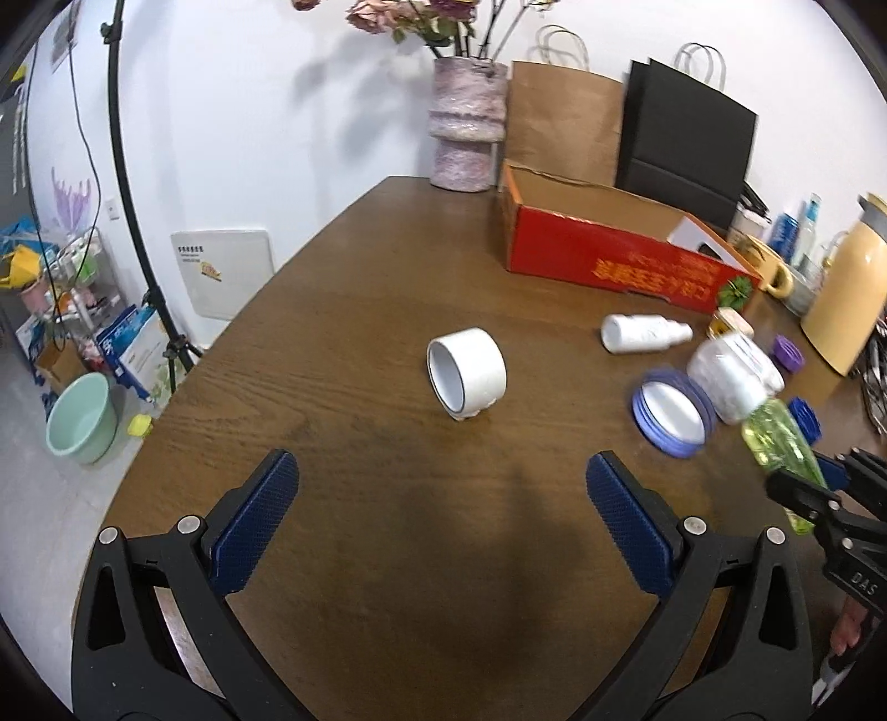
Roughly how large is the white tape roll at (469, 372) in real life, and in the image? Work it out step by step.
Actual span ≈ 4.4 cm
Opposite edges: (455, 332), (479, 412)
Span in the image = √((479 − 455)² + (412 − 332)²) = 84 px
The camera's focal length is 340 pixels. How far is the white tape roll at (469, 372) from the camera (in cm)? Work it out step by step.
Depth = focal length × actual span ÷ span in the image = 340 × 4.4 ÷ 84 = 17.8 cm
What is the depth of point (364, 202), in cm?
47.5
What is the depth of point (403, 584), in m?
0.123
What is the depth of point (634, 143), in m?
0.418
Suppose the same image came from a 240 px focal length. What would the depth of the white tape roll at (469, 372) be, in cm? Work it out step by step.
Depth = focal length × actual span ÷ span in the image = 240 × 4.4 ÷ 84 = 12.6 cm
